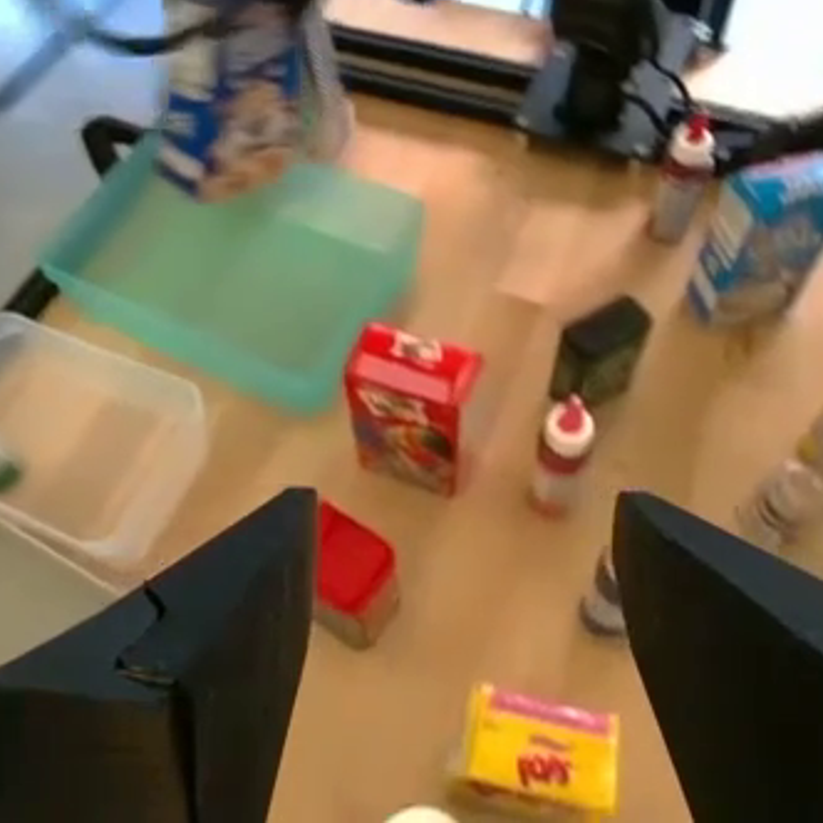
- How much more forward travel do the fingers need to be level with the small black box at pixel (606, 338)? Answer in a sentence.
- In the pointing direction, the distance still to close between the jaws and the small black box at pixel (606, 338) is 40.5 cm.
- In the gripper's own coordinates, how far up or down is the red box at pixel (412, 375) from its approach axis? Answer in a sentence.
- The up/down offset of the red box at pixel (412, 375) from the tool axis, in the gripper's own frame, is 9.7 cm down.
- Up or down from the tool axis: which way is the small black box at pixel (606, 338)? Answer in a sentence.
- In the end effector's frame, pointing straight at the small black box at pixel (606, 338) requires the gripper to move down.
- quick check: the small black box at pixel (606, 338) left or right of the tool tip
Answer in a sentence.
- Compared with the jaws, the small black box at pixel (606, 338) is off to the right.
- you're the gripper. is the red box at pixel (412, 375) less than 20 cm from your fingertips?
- no
